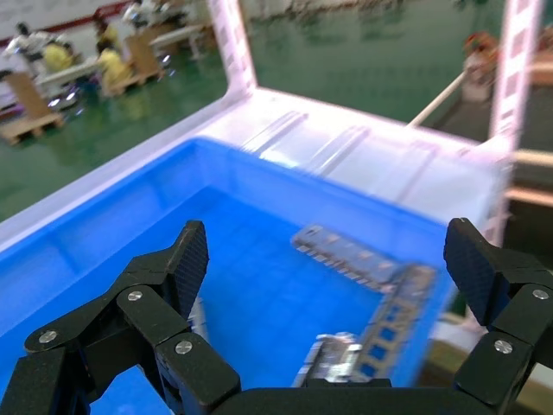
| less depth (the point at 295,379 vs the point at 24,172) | The point at 295,379. |
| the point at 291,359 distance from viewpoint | 322 mm. |
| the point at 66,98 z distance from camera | 3625 mm. |
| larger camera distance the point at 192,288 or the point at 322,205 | The point at 322,205. |
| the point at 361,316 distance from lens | 343 mm. |
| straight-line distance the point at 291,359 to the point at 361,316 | 75 mm. |
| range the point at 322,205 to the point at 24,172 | 3074 mm. |
